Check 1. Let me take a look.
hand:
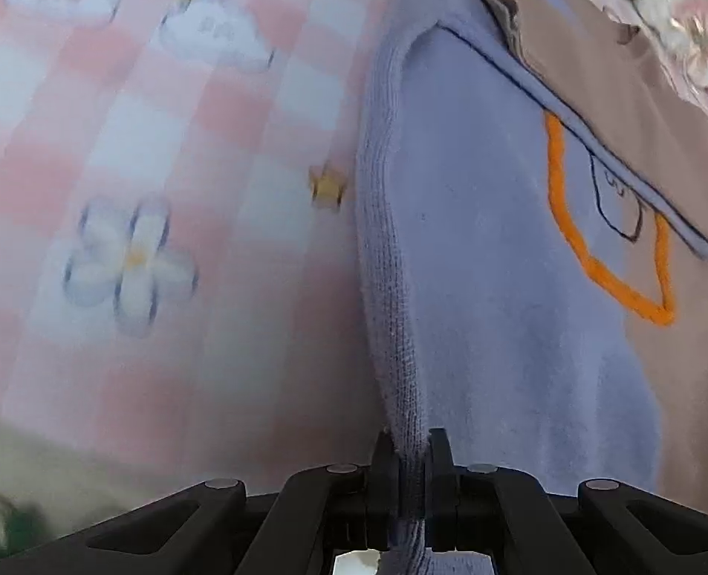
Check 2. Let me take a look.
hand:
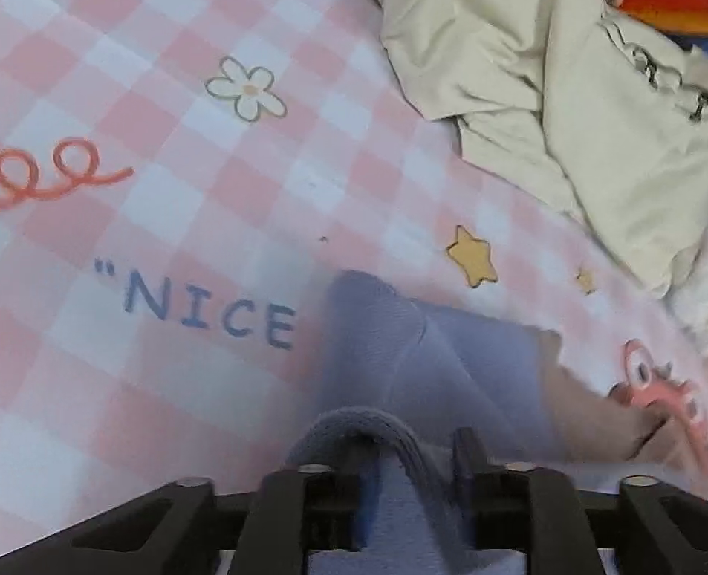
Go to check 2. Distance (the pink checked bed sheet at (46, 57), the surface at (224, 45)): 8.7 centimeters
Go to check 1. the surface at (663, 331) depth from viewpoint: 29.1 centimeters
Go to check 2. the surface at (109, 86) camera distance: 19.6 centimeters
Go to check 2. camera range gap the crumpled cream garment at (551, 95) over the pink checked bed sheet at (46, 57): 13.7 centimeters
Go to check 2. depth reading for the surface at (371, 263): 23.8 centimeters
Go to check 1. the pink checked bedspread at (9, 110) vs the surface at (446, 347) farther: The surface at (446, 347)
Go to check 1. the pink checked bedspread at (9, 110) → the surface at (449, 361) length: 16.1 centimeters
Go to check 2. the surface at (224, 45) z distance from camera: 24.1 centimeters
